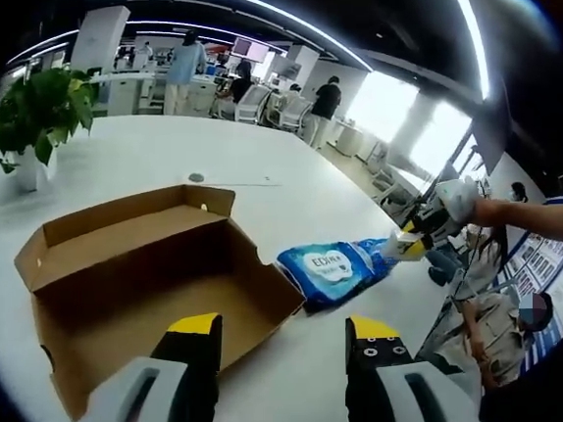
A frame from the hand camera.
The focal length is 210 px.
<question>closest to cam between the spot at (350, 270) and the open box at (147, 271)? Reply in plain English.</question>
<answer>The open box at (147, 271) is closer to the camera.</answer>
<question>Is the distance from the camera to the pack at (337, 269) greater than the distance to the spot at (316, 329)? Return a boolean.</question>
<answer>true</answer>
<question>Looking at this photo, what's the depth of the spot at (403, 259) (m)? Reply in plain English.</question>
<answer>Somewhere near 0.374 meters.</answer>
<question>From the camera, how far is the spot at (126, 159) (m)? Reply in plain English.</question>
<answer>Around 0.428 meters.</answer>
